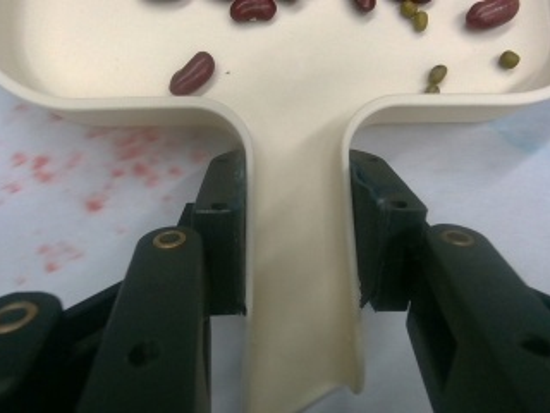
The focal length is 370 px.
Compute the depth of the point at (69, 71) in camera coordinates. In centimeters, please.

10.5 centimeters

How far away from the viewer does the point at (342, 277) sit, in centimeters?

9.2 centimeters

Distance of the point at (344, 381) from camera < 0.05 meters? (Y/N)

N

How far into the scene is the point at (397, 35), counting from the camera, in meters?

0.108 meters

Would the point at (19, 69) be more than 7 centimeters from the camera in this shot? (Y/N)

Y

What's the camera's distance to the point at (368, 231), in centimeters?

7.3 centimeters

